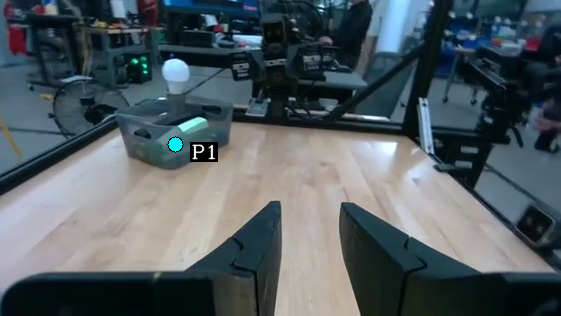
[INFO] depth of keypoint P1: 48 centimetres.
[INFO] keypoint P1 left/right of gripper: Left.
